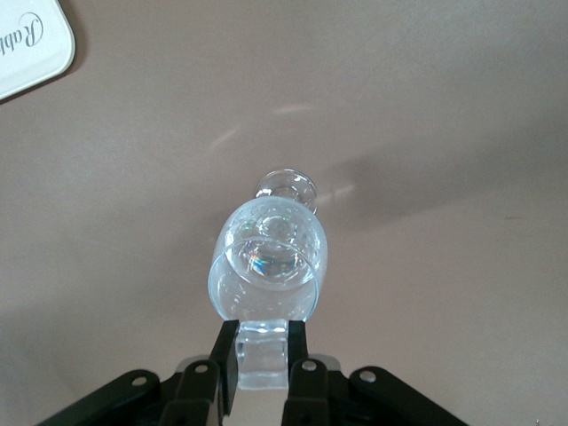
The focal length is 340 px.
<question>How far would I have to move to get from the surface at (x=46, y=13) to the surface at (x=300, y=122) in a straight line?
A) 27.6 centimeters
B) 13.0 centimeters</question>
<answer>A)</answer>
<question>Who is nearer to the camera, the surface at (x=409, y=248) or the surface at (x=299, y=32)?
A) the surface at (x=299, y=32)
B) the surface at (x=409, y=248)</question>
<answer>A)</answer>
<question>Quick one: depth of the surface at (x=300, y=122)?
A) 17.7 centimeters
B) 144.4 centimeters
C) 35.6 centimeters
D) 71.7 centimeters</question>
<answer>C)</answer>
